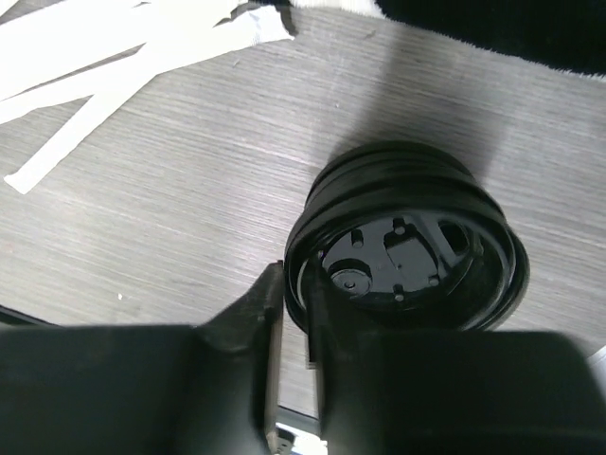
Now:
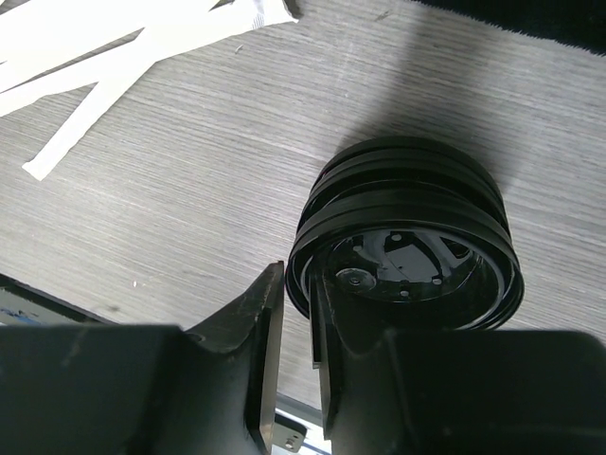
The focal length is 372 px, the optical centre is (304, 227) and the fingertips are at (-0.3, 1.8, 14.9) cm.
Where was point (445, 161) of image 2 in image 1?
[430, 162]
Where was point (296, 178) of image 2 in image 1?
[289, 184]
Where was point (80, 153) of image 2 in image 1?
[70, 164]
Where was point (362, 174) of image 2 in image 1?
[357, 175]
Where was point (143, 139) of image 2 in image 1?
[136, 150]
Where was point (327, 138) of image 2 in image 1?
[319, 146]
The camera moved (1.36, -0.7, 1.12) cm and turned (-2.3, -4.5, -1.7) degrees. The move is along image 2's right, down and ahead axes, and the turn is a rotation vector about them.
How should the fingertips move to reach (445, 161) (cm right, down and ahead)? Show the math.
Match in image 1: (430, 162)
Lens distortion: small
Corrected for the turn = (430, 162) rotated by (2.3, 4.5, 1.7) degrees = (467, 149)
Parallax in x = 467 - 445 = 22 px
Pixels from centre = 467 - 304 = 163 px
Depth = (focal length * move right - pixels from centre * move ahead) / parallax = (372 * 1.36 - 163 * 1.12) / 22 = (505.92 - 182.56) / 22 = 323.36 / 22 = 14.7 cm
Right of the camera = (x - centre x) * depth / focal length = (445 - 304) * 14.7 / 372 = 5.6 cm
Down from the camera = (y - centre y) * depth / focal length = (161 - 227) * 14.7 / 372 = -2.6 cm
From the fingertips = (right, down, depth) - fingertips = (5.6, -2.6, 14.7) - (-0.3, 1.8, 14.9) = (5.9, -4.4, -0.2) cm
Would closing now pinch that exact spot? no
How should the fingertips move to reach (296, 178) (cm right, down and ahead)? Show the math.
Match in image 1: (289, 184)
Lens distortion: small
Corrected for the turn = (289, 184) rotated by (2.3, 4.5, 1.7) degrees = (320, 169)
Parallax in x = 320 - 296 = 24 px
Pixels from centre = 320 - 304 = 16 px
Depth = (focal length * move right - pixels from centre * move ahead) / parallax = (372 * 1.36 - 16 * 1.12) / 24 = (505.92 - 17.92) / 24 = 488 / 24 = 20.3 cm
Right of the camera = (x - centre x) * depth / focal length = (296 - 304) * 20.3 / 372 = -0.4 cm
Down from the camera = (y - centre y) * depth / focal length = (178 - 227) * 20.3 / 372 = -2.7 cm
From the fingertips = (right, down, depth) - fingertips = (-0.4, -2.7, 20.3) - (-0.3, 1.8, 14.9) = (-0.1, -4.5, 5.4) cm
Would closing now pinch that exact spot? no
